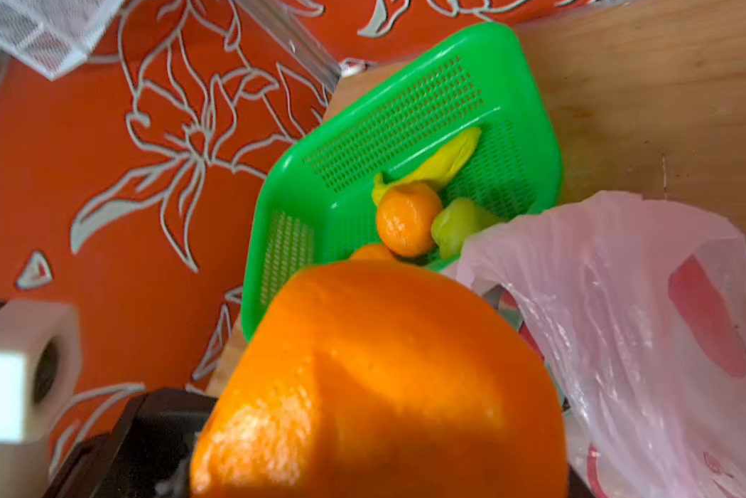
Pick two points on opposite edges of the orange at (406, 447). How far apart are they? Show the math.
Real span ≈ 6.2 cm
Opposite edges: (197, 447), (565, 447)
Apparent span = 565 - 197 = 368 px
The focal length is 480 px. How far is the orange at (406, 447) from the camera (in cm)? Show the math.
Depth = focal length · real span / apparent span = 480 · 6.2 / 368 = 8.1 cm
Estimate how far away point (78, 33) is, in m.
0.478
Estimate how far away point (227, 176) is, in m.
0.760
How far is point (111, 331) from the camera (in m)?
0.635
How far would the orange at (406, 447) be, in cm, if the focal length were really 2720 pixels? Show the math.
Depth = focal length · real span / apparent span = 2720 · 6.2 / 368 = 45.8 cm
